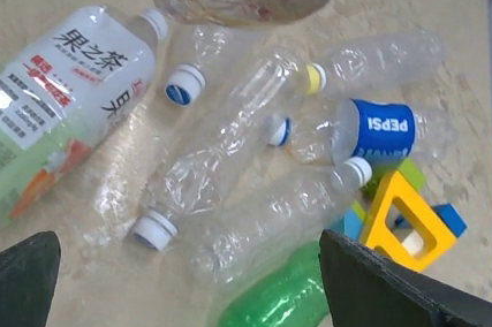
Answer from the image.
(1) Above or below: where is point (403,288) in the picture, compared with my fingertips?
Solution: Below.
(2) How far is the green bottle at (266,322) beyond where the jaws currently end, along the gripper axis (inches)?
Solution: Roughly 2.5in.
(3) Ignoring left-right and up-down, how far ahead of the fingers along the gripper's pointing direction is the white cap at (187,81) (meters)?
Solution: Approximately 0.245m.
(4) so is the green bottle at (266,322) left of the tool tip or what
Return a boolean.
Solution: False
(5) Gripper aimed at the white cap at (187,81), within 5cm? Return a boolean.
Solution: False
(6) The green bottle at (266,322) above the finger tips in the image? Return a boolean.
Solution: False.
